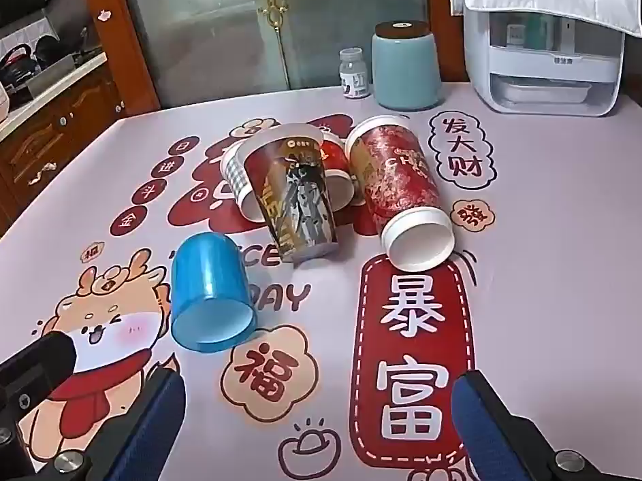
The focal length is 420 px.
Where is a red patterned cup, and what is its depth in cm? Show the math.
Location: (384, 152)
Endpoints: (368, 205), (434, 180)
Size in the image = √((434 − 368)² + (205 − 180)²) = 71 px
True size ≈ 6.7 cm
Distance from the camera = focal length × true size ÷ size in the image = 420 × 6.7 ÷ 71 = 39.6 cm
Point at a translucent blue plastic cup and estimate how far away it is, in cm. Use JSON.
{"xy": [214, 318], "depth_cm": 33.9}
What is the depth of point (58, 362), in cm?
12.7
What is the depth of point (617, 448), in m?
0.228
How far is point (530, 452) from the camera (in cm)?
7.7
